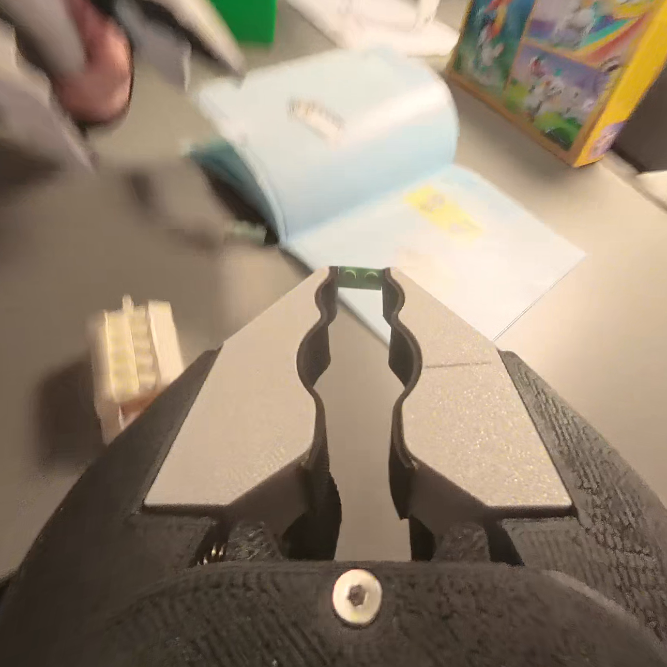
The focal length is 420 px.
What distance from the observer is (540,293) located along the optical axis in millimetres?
246

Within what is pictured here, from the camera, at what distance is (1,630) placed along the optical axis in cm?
5.6

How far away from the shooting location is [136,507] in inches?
2.70

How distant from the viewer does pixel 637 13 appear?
10.59 inches

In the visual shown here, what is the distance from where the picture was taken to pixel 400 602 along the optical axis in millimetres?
51

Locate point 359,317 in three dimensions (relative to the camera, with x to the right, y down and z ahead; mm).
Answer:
(16, -10, 221)

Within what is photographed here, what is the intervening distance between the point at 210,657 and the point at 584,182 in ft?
1.327

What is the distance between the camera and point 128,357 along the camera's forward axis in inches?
6.72

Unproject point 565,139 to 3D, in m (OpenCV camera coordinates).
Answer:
(0.210, -0.175, 0.345)

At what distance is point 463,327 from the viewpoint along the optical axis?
3.97 inches

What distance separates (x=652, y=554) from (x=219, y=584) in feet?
0.191

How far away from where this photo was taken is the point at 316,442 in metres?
0.076

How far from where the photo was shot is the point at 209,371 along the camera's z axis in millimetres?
93

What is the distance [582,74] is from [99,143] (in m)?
0.374

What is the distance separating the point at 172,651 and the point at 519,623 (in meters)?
0.039

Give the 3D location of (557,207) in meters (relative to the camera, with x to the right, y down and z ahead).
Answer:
(0.177, -0.101, 0.307)
